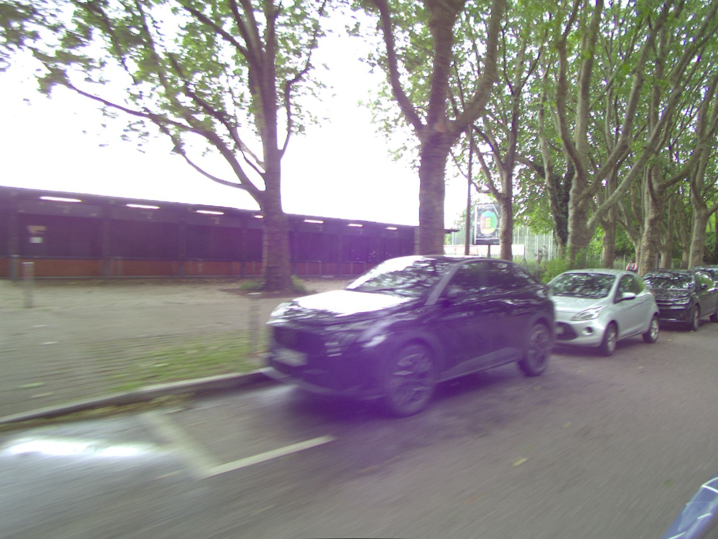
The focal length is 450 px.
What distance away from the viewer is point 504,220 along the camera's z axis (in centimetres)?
2439

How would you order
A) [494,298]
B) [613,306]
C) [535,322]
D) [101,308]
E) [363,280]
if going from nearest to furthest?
[494,298]
[363,280]
[535,322]
[613,306]
[101,308]

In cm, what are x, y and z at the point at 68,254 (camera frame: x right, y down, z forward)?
(-1207, -62, 1849)

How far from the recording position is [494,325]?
550cm

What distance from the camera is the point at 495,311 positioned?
18.0ft

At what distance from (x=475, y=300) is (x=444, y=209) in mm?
4632

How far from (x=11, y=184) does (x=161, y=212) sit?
530 cm

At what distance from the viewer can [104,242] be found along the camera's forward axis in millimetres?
17964

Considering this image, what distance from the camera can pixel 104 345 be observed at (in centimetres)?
676

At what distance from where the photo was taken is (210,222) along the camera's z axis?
2076cm

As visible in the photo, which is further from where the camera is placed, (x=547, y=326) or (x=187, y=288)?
(x=187, y=288)

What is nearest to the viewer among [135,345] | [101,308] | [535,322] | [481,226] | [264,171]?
[535,322]

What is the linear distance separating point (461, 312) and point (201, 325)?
17.5 feet

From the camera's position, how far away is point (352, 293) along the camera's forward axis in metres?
5.34

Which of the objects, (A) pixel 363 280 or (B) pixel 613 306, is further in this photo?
(B) pixel 613 306

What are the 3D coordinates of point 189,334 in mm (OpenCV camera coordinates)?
(-2894, 1077, 7631)

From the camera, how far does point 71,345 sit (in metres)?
6.56

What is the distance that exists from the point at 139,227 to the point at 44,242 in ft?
11.9

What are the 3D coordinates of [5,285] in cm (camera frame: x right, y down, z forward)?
(-1122, 49, 1414)

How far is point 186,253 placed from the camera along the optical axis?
21.5m

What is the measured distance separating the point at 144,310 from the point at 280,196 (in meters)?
6.26

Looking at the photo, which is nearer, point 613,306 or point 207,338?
point 207,338

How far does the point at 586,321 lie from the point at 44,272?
19556 millimetres
